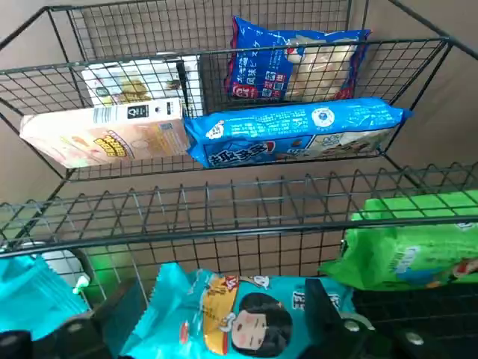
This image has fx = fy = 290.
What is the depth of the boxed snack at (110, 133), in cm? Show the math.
Real size ≈ 15.1 cm
Opposite edges: (31, 143), (183, 125)
Size in pixels = √((183 − 31)² + (143 − 125)²) = 153 px
Distance from the camera = focal length × real size ÷ size in pixels = 290 × 15.1 ÷ 153 = 28.6 cm
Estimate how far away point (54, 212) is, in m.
0.560
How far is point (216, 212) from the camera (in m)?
0.591
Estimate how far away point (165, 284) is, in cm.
15.3
